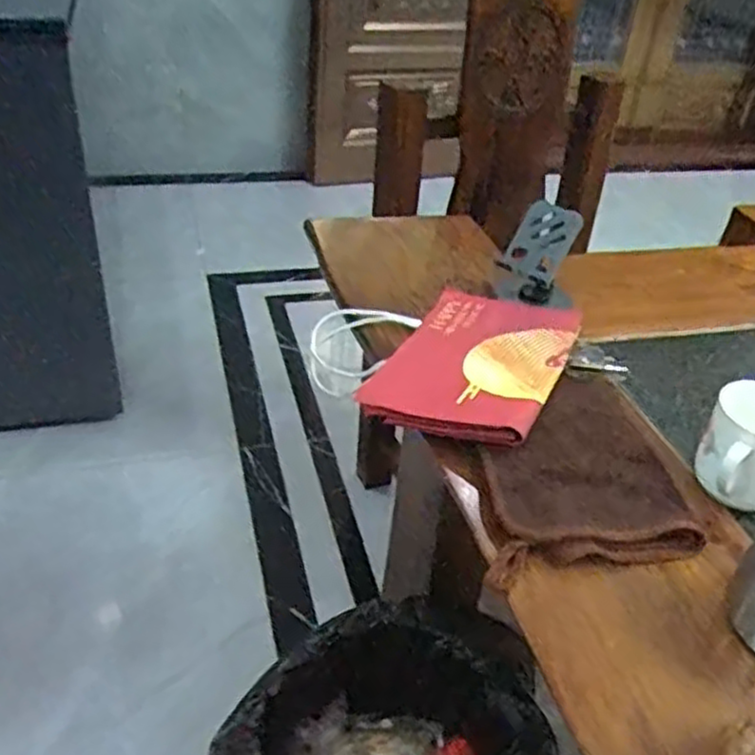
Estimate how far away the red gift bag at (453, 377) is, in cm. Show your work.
Opposite edges: (354, 397), (578, 312)
Real size ≈ 21.7 cm
Size in the image = √((578 − 354)² + (397 − 312)²) = 240 px
Focal length ≈ 760 px
Depth = focal length × real size / size in the image = 760 × 21.7 / 240 = 68.7 cm
